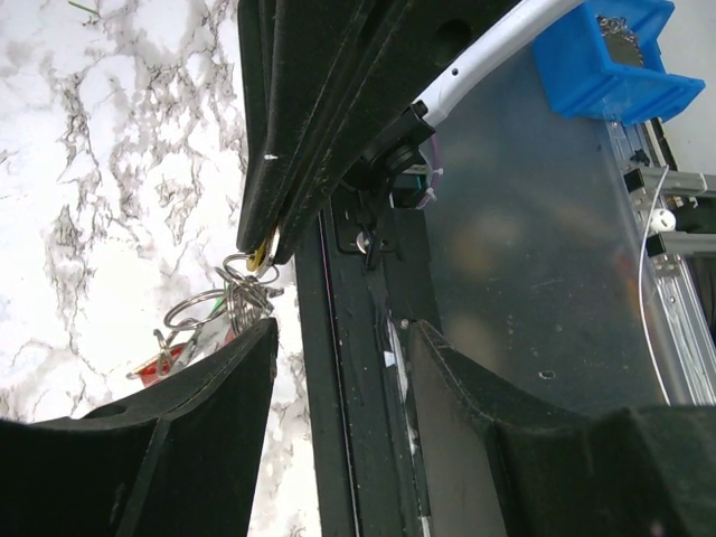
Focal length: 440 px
Query: Is the point at column 595, row 143 at less than 1000 millimeters from the camera? Answer yes or no.
Result: yes
Query: Check which of the point at column 418, row 189 and the point at column 123, row 231 is farther from the camera.
Result: The point at column 418, row 189 sits farther back.
Query: Can you tell how far the point at column 323, row 122 is from the camera?
Result: The camera is 100 millimeters from the point at column 323, row 122.
